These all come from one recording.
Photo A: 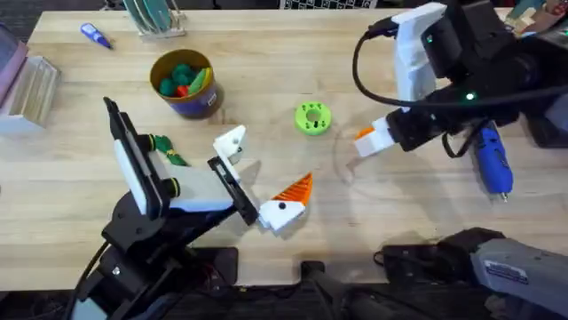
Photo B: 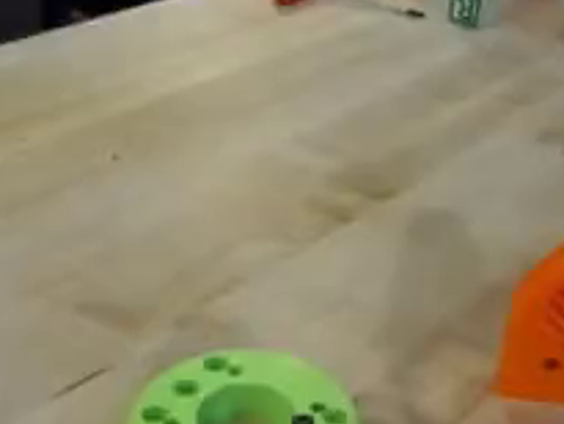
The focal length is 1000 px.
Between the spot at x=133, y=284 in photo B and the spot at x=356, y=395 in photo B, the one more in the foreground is the spot at x=356, y=395 in photo B.
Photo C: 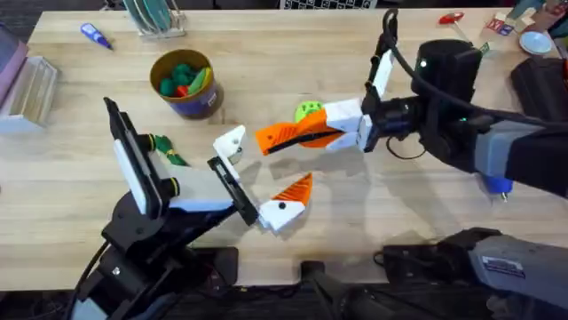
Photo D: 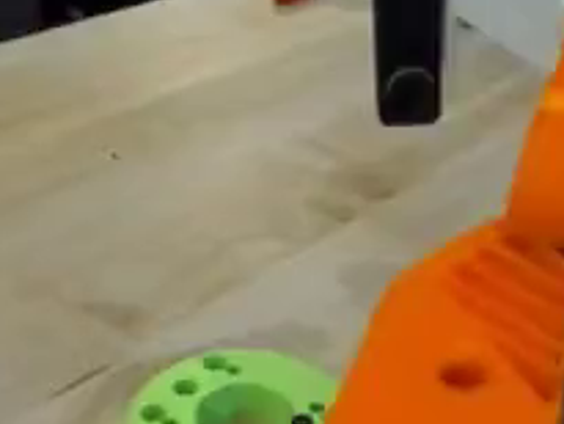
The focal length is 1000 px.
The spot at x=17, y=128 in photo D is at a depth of 63.1 centimetres.
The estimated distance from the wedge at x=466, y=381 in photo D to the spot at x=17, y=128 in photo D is 50.5 centimetres.
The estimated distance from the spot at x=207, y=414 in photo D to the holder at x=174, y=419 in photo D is 1.5 centimetres.
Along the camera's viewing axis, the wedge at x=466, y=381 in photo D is 16.7 centimetres out.
